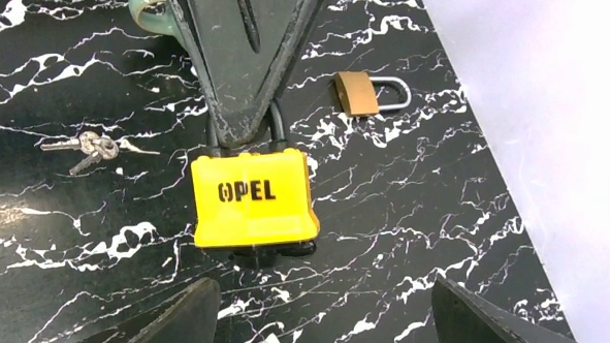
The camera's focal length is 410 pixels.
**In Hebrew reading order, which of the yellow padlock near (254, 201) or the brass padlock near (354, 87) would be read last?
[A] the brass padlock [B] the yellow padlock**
B

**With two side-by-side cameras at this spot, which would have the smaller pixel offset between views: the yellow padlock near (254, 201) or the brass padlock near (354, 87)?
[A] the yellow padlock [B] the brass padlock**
B

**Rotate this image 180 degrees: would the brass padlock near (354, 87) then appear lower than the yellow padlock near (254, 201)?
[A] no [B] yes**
B

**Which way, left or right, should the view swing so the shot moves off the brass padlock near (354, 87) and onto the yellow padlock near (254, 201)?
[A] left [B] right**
A

